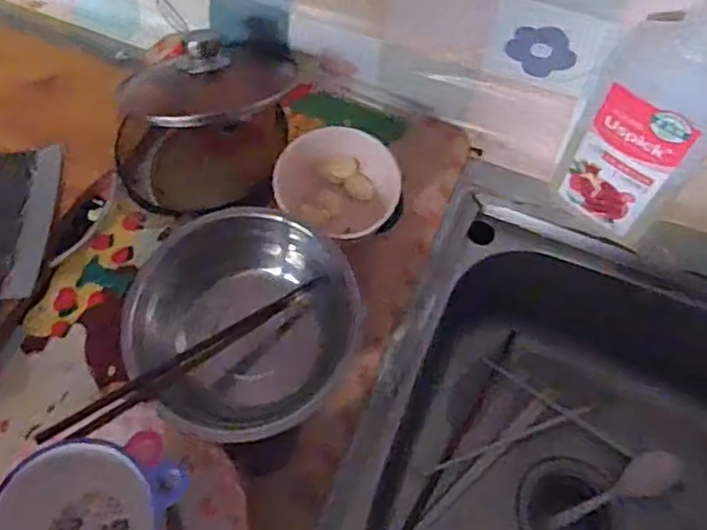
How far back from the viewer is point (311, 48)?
68.8 cm

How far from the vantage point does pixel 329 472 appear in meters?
0.563

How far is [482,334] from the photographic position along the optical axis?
814 mm

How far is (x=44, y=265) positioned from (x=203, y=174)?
0.562ft

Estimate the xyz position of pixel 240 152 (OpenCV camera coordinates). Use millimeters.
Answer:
(-117, -118, 673)

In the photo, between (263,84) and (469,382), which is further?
(469,382)

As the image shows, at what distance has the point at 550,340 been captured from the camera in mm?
831

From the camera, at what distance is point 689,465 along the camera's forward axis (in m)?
0.778

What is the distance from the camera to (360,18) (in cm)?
67.3

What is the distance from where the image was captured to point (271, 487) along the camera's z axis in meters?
0.560

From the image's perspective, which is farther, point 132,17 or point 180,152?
point 132,17

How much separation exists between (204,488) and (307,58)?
0.423 meters

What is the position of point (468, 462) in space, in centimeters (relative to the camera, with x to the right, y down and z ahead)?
(12.0, 20.5, 77.0)

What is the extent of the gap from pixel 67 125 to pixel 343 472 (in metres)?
0.442

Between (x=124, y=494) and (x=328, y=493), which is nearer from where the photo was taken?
(x=124, y=494)

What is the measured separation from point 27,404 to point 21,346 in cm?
5.2

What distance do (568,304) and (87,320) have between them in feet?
1.798

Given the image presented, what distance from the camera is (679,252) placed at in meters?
0.640

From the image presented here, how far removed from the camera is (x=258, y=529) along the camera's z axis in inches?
21.59

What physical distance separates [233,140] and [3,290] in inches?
10.04

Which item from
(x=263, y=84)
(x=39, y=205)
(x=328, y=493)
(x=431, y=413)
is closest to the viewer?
(x=328, y=493)

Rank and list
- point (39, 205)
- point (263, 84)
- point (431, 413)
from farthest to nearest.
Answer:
1. point (431, 413)
2. point (263, 84)
3. point (39, 205)

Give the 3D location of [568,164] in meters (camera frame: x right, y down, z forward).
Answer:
(0.189, -0.092, 0.597)
